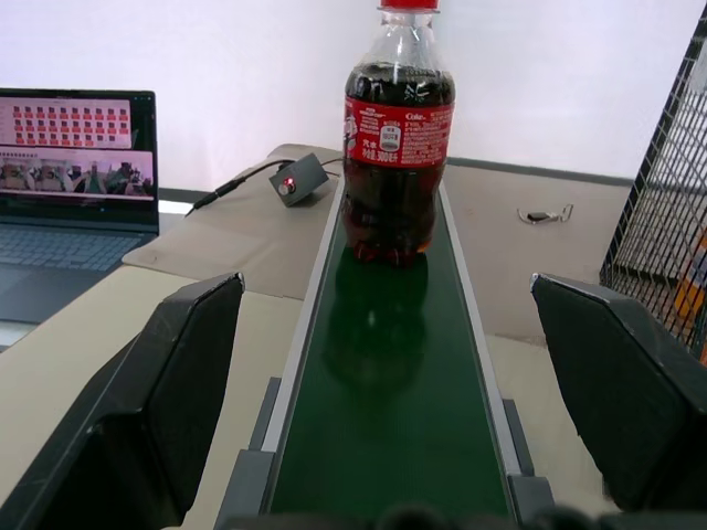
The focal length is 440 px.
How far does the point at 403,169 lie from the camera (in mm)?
251

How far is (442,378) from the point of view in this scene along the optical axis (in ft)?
0.64

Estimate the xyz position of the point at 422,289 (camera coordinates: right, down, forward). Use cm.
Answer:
(4.1, 1.4, 25.5)

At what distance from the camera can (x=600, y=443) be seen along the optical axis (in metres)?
0.08

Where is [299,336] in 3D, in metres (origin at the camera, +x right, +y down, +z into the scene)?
(-0.026, 0.035, 0.216)

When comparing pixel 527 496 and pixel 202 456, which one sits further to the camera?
pixel 527 496

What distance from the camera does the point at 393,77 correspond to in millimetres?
236

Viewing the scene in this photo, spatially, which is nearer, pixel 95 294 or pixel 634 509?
pixel 634 509

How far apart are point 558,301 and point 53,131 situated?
0.89m

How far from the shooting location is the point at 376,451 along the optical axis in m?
0.16

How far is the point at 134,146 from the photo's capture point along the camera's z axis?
742 millimetres

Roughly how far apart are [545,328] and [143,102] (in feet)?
2.62

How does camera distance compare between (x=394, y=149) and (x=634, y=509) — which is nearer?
(x=634, y=509)

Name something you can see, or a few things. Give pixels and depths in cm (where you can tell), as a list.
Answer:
- cola bottle (397, 144): 24.6 cm
- conveyor (390, 388)

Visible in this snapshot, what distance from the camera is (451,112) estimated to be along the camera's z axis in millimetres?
252

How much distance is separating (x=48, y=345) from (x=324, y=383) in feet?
0.79

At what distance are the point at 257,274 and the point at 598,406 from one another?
35.3 centimetres

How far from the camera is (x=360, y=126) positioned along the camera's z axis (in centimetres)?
25.1
